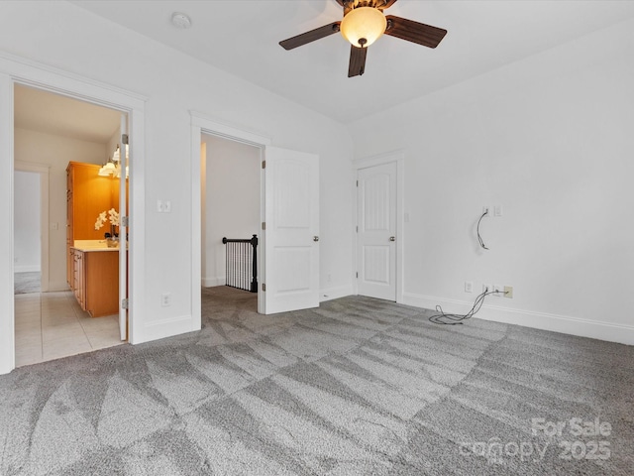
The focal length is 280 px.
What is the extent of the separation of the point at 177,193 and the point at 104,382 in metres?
1.61

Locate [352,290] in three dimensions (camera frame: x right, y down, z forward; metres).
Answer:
(0.56, 0.83, 4.54)

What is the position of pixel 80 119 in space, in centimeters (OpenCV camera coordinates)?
(-356, -178, 429)

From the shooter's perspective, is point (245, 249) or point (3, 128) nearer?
point (3, 128)

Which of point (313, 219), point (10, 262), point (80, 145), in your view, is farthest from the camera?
point (80, 145)

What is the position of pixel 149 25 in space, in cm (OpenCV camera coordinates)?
(-140, -177, 237)

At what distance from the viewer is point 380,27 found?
1.81 m

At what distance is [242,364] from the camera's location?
6.73 feet

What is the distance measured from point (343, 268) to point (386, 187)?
1.38 meters

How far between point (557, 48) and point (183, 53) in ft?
11.4

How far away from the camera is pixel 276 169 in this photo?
3.48 metres

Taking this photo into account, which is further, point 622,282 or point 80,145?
point 80,145

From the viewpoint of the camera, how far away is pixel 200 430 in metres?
1.34

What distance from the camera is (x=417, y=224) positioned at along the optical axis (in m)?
3.80

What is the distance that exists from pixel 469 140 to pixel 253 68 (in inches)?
101

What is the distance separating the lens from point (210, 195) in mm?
5523

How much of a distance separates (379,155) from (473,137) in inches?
49.5

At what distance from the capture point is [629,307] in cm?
246

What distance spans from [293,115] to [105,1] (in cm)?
209

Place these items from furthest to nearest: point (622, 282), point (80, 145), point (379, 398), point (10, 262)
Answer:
1. point (80, 145)
2. point (622, 282)
3. point (10, 262)
4. point (379, 398)

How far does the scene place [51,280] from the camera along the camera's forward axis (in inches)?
198

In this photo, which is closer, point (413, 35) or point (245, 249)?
point (413, 35)

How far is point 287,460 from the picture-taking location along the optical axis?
3.82ft
